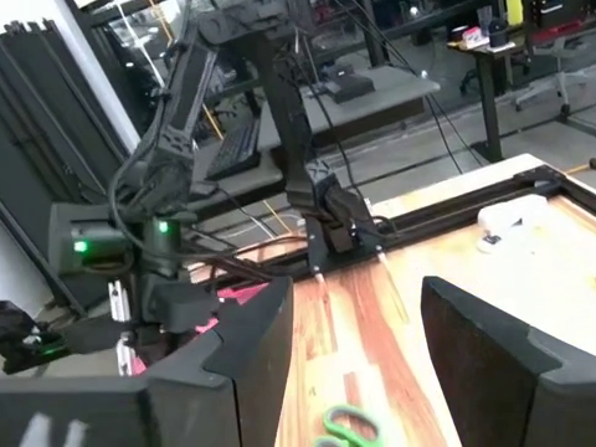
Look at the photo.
If this photo were flipped top to bottom, would the scissors appear to the left or right of the white stapler?
Left.

Rotate this picture by 180°. Which side is the scissors on relative to the white stapler, right or left?
Right.

If the screen darkens row by row starting at the top, which of the white stapler or the scissors goes dark first?
The white stapler.

